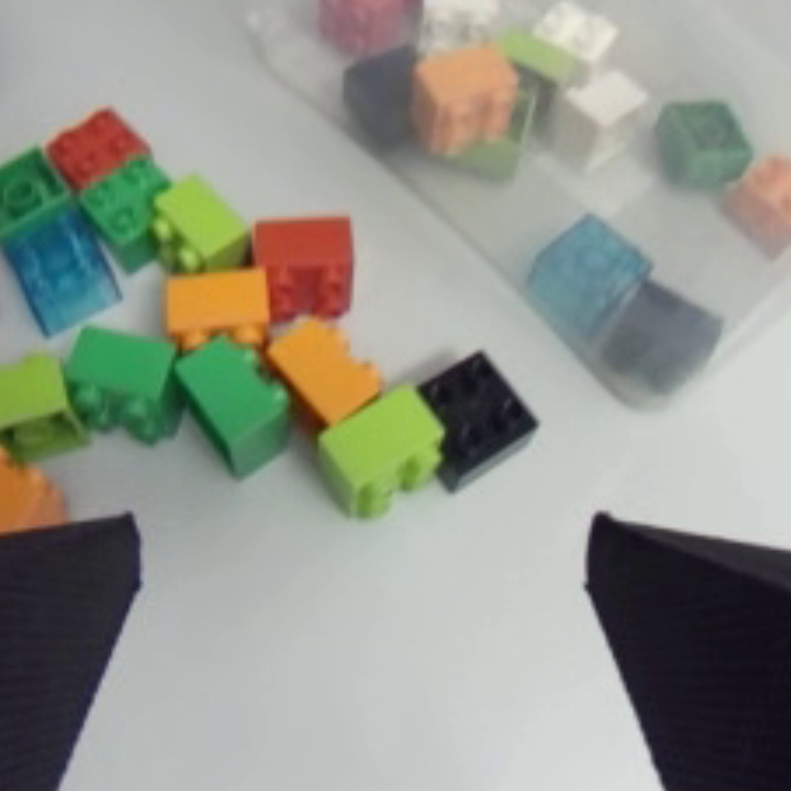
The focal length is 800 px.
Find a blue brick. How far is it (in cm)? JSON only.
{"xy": [589, 267], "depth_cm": 23.5}
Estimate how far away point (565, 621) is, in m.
0.23
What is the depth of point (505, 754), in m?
0.21
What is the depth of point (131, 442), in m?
0.25
